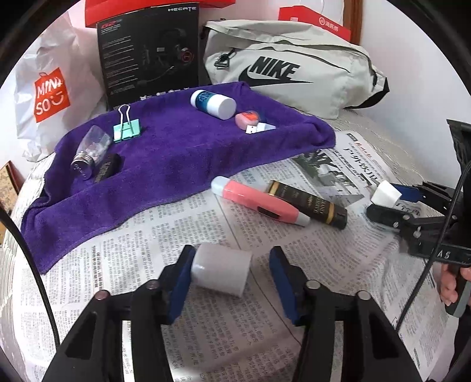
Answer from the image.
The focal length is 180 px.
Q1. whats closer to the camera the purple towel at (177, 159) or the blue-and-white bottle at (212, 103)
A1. The purple towel

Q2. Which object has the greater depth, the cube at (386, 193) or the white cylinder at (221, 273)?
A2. The cube

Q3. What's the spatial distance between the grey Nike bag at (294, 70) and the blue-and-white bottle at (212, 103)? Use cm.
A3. 17.8 cm

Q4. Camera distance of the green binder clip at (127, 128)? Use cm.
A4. 21.3 cm

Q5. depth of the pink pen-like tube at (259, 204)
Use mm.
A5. 143 mm

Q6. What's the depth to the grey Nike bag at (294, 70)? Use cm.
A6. 25.4 cm

